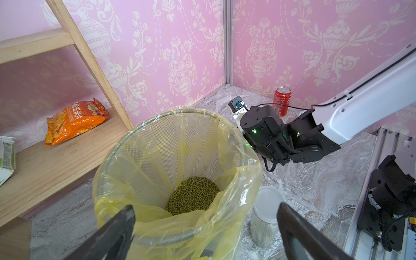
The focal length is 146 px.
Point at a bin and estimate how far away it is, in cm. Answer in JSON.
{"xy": [171, 139], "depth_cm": 35.4}
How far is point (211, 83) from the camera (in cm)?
89.6
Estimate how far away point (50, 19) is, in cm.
37.6
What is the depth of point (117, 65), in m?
0.519
